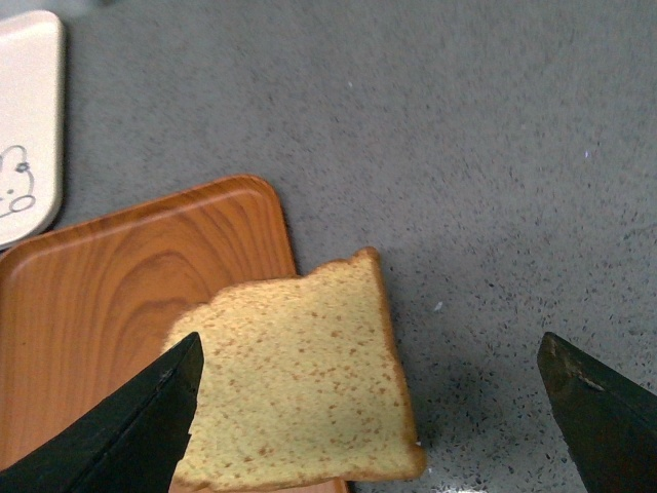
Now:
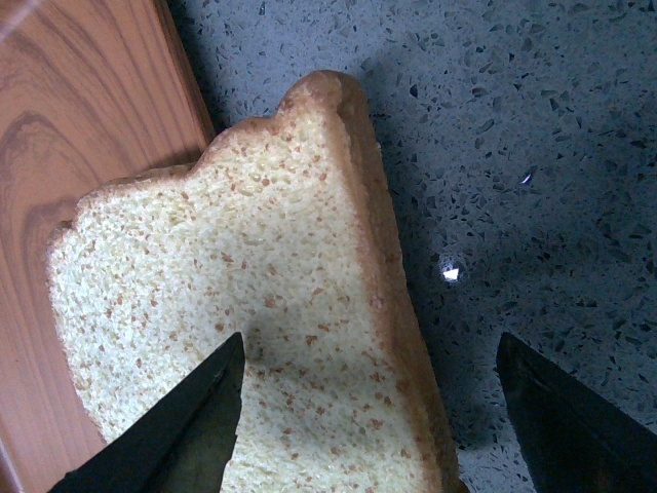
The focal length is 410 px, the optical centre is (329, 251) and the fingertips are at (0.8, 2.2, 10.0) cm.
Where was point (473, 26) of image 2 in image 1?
[415, 248]
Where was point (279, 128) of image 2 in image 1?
[351, 263]
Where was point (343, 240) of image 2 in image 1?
[374, 305]
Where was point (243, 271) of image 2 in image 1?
[322, 320]
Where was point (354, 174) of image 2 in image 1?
[380, 281]
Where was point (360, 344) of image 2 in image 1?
[377, 350]
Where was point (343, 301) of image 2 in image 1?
[371, 331]
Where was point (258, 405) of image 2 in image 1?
[316, 392]
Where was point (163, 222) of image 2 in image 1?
[280, 298]
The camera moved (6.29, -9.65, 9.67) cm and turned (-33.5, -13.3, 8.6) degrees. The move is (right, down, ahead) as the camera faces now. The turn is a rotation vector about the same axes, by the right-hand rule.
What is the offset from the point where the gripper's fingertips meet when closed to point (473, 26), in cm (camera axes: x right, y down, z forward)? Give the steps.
Same point in image 1: (415, 248)
Lens distortion: small
Corrected for the turn = (415, 248) rotated by (33.5, 13.3, -8.6) degrees = (533, -67)
Disparity in y = -67 − 26 = -93 px
Pixels from centre = -67 − 251 = -318 px
Depth = (focal length × move down − pixels from centre × move ahead) / disparity = (410 × (-9.65) − (-318) × 9.67) / (-93) = (-3956.5 − (-3075.06)) / (-93) = -881.44 / (-93) = 9.5 cm
Right of the camera = (x − centre x) × depth / focal length = (473 − 329) × 9.5 / 410 = 3.3 cm
Down from the camera = (y − centre y) × depth / focal length = (26 − 251) × 9.5 / 410 = -5.2 cm
Offset = (right, down, depth) − fingertips = (3.3, -5.2, 9.5) − (0.8, 2.2, 10.0) = (2.5, -7.4, -0.5) cm
Is that point where the fingertips would close? no
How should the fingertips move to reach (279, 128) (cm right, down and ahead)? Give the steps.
Same point in image 1: (351, 263)
Lens distortion: small
Corrected for the turn = (351, 263) rotated by (33.5, 13.3, -8.6) degrees = (446, -23)
Disparity in x = 446 − 279 = 167 px
Pixels from centre = 446 − 329 = 117 px
Depth = (focal length × move right − pixels from centre × move ahead) / disparity = (410 × 6.29 − 117 × 9.67) / 167 = (2578.9 − 1131.39) / 167 = 1447.51 / 167 = 8.7 cm
Right of the camera = (x − centre x) × depth / focal length = (279 − 329) × 8.7 / 410 = -1.1 cm
Down from the camera = (y − centre y) × depth / focal length = (128 − 251) × 8.7 / 410 = -2.6 cm
Offset = (right, down, depth) − fingertips = (-1.1, -2.6, 8.7) − (0.8, 2.2, 10.0) = (-1.9, -4.8, -1.3) cm
Is that point where the fingertips would close? no
